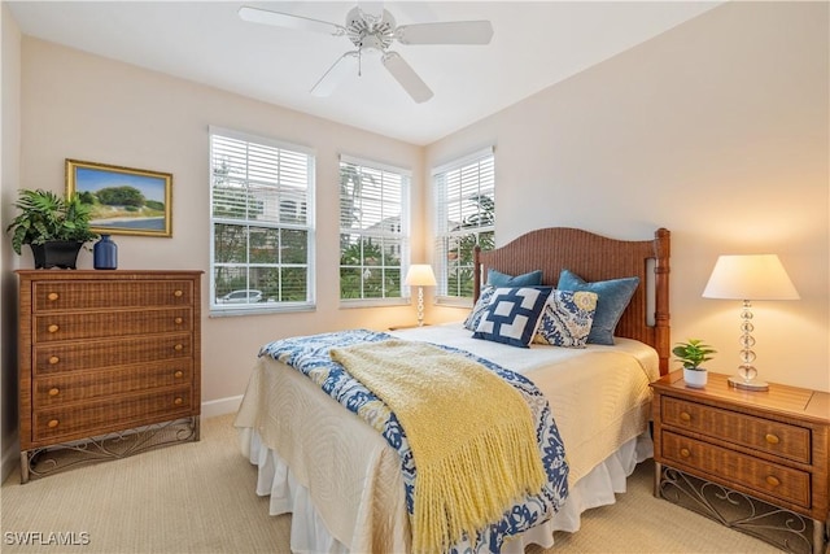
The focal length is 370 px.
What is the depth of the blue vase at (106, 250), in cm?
237.1
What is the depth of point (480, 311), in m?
2.730
